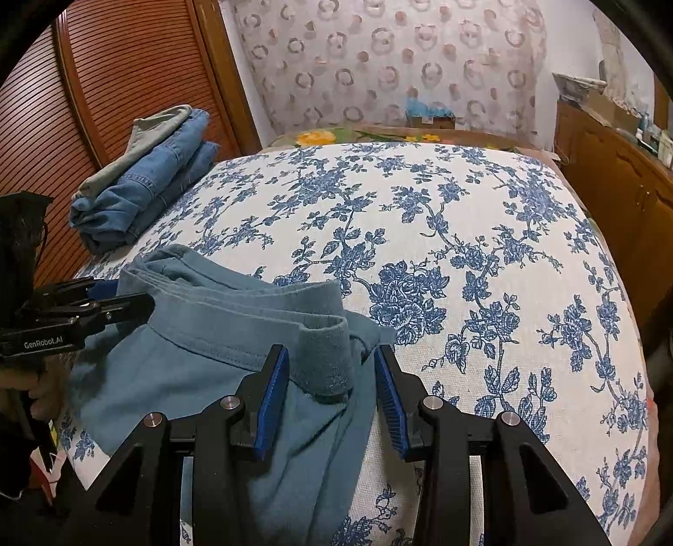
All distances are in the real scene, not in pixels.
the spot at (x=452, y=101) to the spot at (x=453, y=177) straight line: 179.9 centimetres.
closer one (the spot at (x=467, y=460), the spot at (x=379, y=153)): The spot at (x=467, y=460).
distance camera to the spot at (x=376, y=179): 30.0 centimetres.
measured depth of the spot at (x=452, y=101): 151.9 centimetres.
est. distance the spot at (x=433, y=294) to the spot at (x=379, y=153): 26.2 centimetres.
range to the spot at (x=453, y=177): 27.9 centimetres.
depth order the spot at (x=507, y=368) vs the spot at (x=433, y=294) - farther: The spot at (x=433, y=294).
